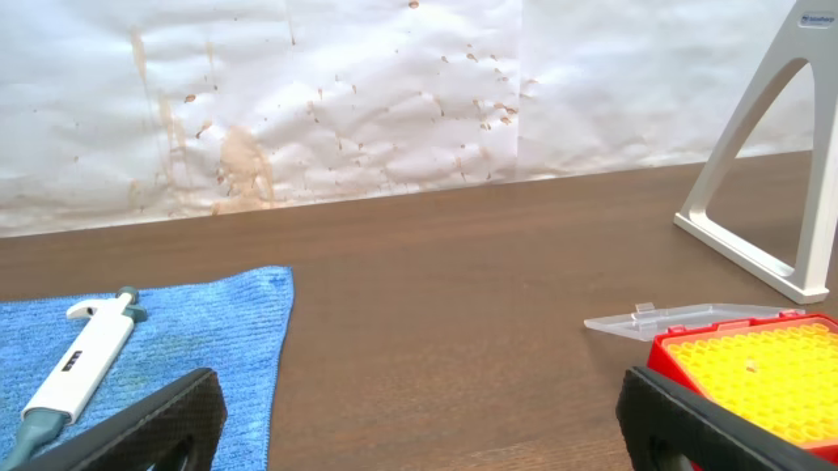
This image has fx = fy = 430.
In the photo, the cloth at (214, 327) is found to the left of the gripper.
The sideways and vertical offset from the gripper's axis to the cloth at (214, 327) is 18.6 cm to the left and 16.3 cm down.
